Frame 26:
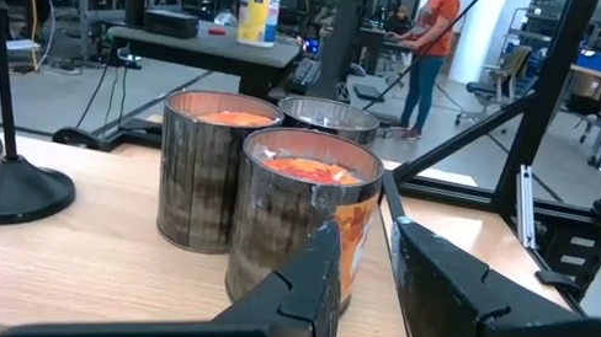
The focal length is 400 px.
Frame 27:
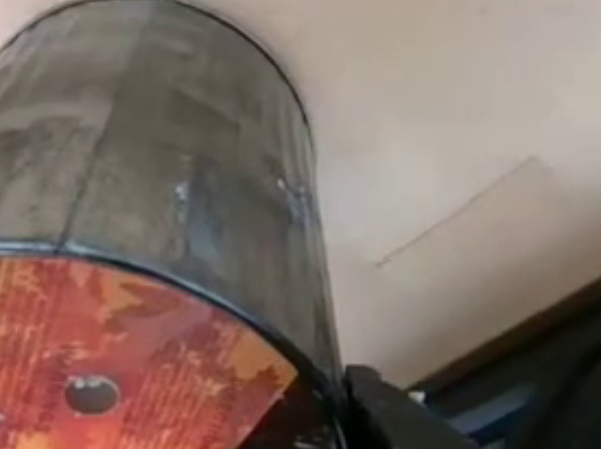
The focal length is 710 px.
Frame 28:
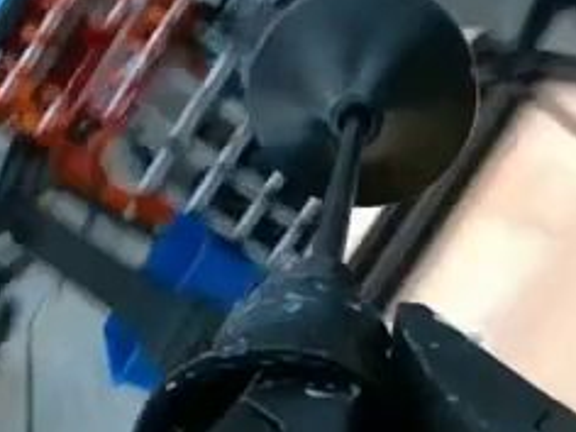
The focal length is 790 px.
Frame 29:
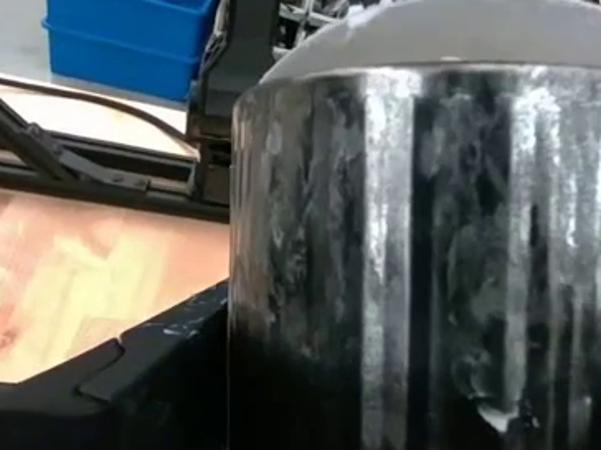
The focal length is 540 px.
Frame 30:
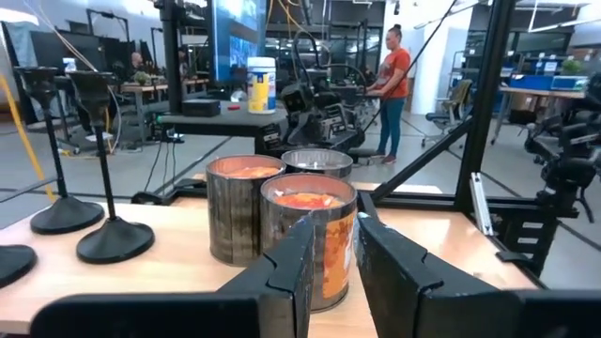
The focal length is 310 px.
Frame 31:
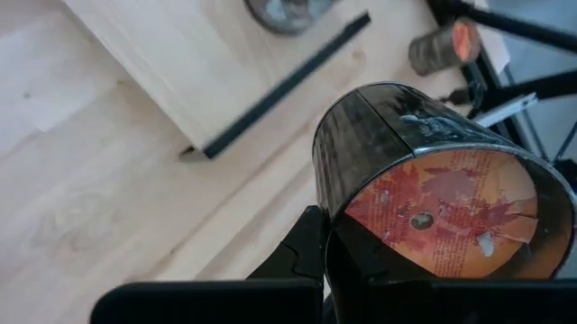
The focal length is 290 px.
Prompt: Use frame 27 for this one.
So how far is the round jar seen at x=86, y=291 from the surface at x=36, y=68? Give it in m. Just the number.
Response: 0.04

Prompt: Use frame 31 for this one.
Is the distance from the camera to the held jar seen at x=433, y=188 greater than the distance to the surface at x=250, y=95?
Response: no

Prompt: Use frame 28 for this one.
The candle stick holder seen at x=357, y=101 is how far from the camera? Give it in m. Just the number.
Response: 0.18

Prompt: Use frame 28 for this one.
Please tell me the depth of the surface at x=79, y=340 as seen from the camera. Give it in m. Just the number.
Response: 4.17

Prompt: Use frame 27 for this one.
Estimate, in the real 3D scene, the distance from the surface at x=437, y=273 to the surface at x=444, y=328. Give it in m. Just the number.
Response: 0.02

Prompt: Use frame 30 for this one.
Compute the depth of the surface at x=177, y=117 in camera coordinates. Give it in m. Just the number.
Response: 1.13

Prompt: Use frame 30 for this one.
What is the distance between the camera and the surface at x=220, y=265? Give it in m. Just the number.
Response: 0.28

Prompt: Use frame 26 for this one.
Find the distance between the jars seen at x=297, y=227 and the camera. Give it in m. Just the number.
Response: 0.18

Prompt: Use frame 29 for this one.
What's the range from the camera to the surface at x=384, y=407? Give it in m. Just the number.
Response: 0.06

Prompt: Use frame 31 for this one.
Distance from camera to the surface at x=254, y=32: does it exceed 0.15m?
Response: yes

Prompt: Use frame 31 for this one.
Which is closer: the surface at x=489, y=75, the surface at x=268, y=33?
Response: surface at x=268, y=33

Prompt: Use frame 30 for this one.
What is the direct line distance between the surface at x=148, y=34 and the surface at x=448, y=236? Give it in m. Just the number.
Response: 5.95

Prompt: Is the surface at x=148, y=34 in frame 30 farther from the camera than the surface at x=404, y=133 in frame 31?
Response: yes

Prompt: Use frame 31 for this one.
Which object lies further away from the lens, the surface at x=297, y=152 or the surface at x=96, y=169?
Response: surface at x=297, y=152

